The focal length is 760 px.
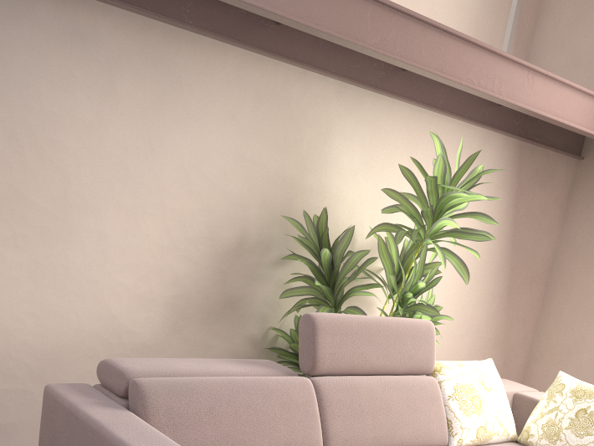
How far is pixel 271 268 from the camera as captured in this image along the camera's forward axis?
4.10 m

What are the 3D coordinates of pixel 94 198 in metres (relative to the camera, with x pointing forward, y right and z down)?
(3.47, -0.89, -0.10)

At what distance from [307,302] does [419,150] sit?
124 cm

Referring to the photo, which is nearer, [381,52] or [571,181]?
[381,52]

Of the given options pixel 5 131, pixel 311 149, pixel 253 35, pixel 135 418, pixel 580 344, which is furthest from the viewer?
pixel 580 344

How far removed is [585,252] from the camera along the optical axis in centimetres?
547

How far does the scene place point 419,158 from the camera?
4672 millimetres

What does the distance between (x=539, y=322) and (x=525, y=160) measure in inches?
48.6

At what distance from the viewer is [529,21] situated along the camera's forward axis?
5.26 meters

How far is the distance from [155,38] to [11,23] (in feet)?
2.02

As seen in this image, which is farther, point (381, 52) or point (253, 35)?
point (253, 35)

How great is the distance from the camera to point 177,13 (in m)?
3.62

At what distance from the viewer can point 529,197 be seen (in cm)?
538

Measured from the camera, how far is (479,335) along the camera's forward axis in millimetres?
5271

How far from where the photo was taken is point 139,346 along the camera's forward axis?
12.0ft

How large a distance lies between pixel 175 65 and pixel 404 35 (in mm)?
1019

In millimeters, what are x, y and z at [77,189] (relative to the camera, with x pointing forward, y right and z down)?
(3419, -949, -133)

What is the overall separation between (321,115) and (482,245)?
162cm

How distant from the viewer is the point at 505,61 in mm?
3939

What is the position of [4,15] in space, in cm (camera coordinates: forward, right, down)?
(319, -112, -77)

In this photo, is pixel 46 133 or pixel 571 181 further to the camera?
pixel 571 181

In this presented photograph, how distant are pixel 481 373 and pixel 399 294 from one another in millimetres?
577

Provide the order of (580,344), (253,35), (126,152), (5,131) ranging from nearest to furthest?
(5,131)
(126,152)
(253,35)
(580,344)
